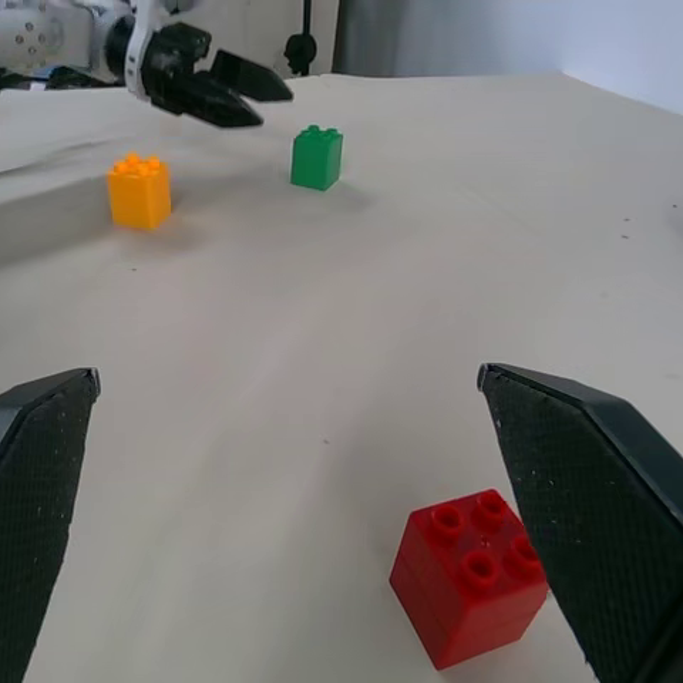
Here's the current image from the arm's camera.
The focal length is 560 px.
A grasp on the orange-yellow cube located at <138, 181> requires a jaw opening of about 4 cm.
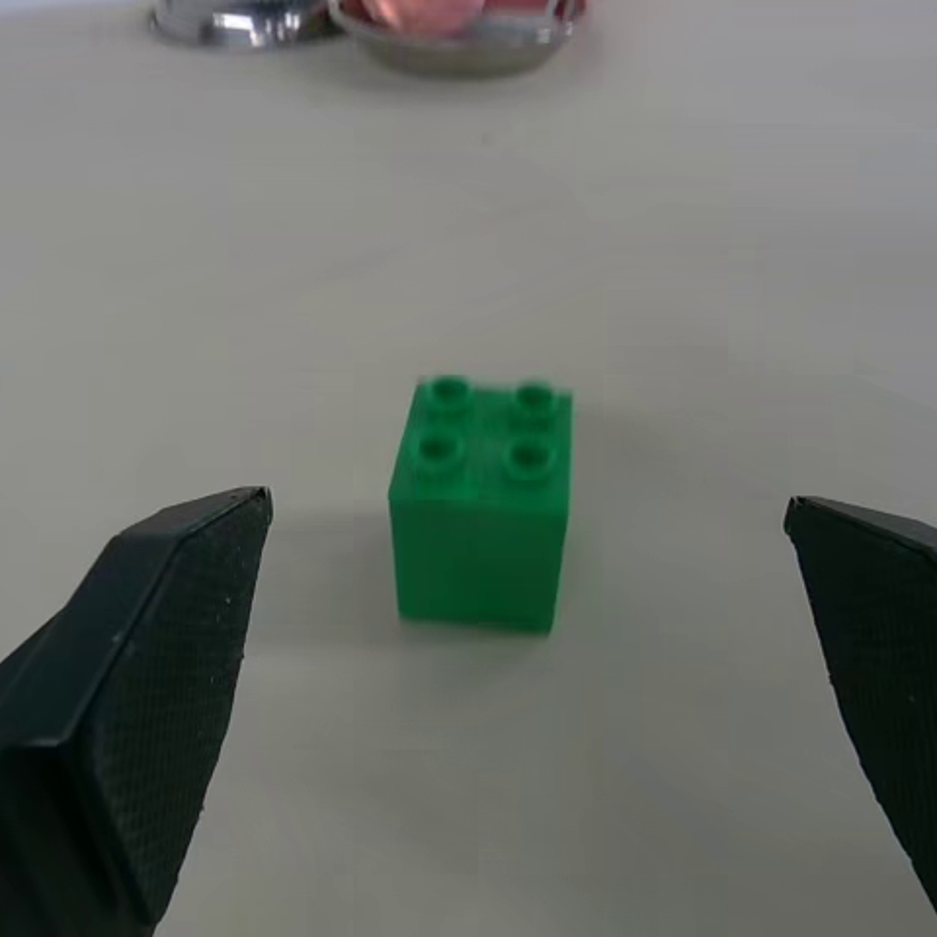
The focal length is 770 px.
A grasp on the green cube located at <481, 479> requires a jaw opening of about 3 cm.
